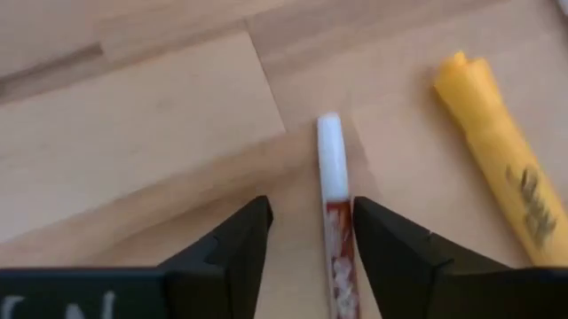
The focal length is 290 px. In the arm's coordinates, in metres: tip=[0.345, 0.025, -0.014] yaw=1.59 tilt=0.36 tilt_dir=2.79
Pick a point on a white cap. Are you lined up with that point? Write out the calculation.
White cap: at (334, 178)
Going straight down, the gripper lands at: (312, 212)
Error right in the image ≈ 0.005 m
Error up in the image ≈ 0.013 m
Image right, in the arm's axes = (cos(yaw), sin(yaw)) = (cos(1.59), sin(1.59)) = (-0.019, 1.000)
Image up, in the arm's axes = (-sin(yaw), cos(yaw)) = (-1.000, -0.019)
Move = error right * image right + error up * image up = 0.005 * (-0.019, 1.000) + 0.013 * (-1.000, -0.019) = (-0.013, 0.005) m
Target = tip + move = (0.345, 0.025) + (-0.013, 0.005) = (0.332, 0.030) m
Length of the move = sqrt((-0.013)^2 + 0.005^2) = 0.014 m
Lined up (within 0.02 m)? 0.014 < 0.02, so yes
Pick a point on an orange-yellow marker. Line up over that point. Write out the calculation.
Orange-yellow marker: at (466, 87)
Going straight down, the gripper lands at: (312, 212)
Error right in the image ≈ 0.053 m
Error up in the image ≈ 0.046 m
Image right, in the arm's axes = (cos(yaw), sin(yaw)) = (cos(1.59), sin(1.59)) = (-0.019, 1.000)
Image up, in the arm's axes = (-sin(yaw), cos(yaw)) = (-1.000, -0.019)
Move = error right * image right + error up * image up = 0.053 * (-0.019, 1.000) + 0.046 * (-1.000, -0.019) = (-0.047, 0.052) m
Target = tip + move = (0.345, 0.025) + (-0.047, 0.052) = (0.298, 0.077) m
Length of the move = sqrt((-0.047)^2 + 0.052^2) = 0.070 m
Lined up before the move (within 0.02 m)? 0.070 >= 0.02, so no
